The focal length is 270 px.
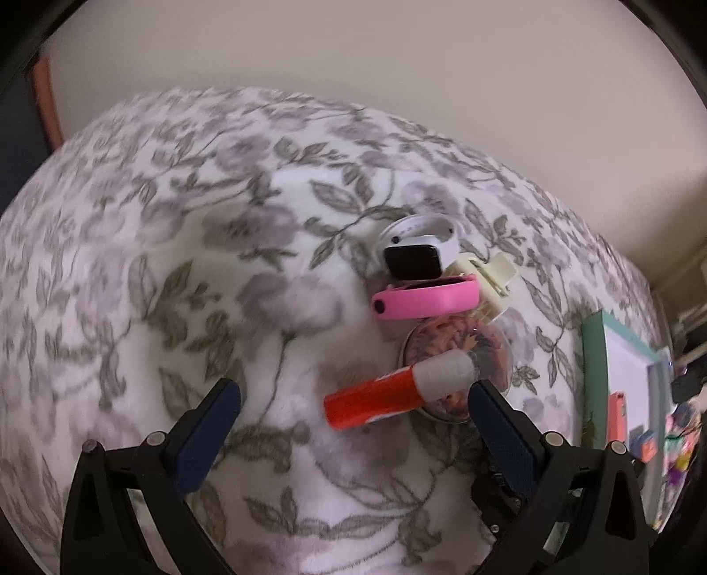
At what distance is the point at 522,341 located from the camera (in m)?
0.18

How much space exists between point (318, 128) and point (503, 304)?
10.64 inches

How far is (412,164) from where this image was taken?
0.852 ft

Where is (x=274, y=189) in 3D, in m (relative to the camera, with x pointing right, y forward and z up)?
(-0.066, 0.208, 0.097)

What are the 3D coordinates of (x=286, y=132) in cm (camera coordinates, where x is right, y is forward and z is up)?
(-7.4, 25.5, 19.3)

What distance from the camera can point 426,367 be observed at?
11.2cm

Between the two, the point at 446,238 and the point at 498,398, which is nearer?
the point at 498,398

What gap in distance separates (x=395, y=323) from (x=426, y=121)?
325 millimetres

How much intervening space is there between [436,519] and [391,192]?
0.26 metres

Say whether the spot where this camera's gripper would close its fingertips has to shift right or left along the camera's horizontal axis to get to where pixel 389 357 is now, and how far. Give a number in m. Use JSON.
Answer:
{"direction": "right", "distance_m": 0.023}

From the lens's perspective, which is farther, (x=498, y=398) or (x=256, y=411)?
(x=256, y=411)

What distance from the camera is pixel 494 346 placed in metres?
0.14

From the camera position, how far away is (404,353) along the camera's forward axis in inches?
5.97

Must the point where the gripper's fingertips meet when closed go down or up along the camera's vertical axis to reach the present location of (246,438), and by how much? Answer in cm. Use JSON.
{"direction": "down", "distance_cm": 3.7}

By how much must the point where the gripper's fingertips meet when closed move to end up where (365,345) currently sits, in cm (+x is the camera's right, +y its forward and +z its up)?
(0.8, 3.1, 1.0)

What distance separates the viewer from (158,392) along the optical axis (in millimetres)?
123

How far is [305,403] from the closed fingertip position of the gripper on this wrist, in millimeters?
33

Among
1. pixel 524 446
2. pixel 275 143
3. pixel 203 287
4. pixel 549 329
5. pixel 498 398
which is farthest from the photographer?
pixel 275 143

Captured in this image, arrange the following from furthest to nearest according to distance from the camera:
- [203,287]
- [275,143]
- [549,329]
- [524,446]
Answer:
[275,143]
[549,329]
[203,287]
[524,446]

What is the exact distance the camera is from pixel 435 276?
0.552ft

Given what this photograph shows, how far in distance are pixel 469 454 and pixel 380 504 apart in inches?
2.47

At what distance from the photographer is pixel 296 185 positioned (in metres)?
0.21

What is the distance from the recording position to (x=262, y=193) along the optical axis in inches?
8.03

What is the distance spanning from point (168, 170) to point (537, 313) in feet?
1.25

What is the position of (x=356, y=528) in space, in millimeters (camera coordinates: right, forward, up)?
(2, 111, -122)

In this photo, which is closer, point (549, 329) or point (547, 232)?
point (549, 329)

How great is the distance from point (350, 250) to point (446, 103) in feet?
0.97
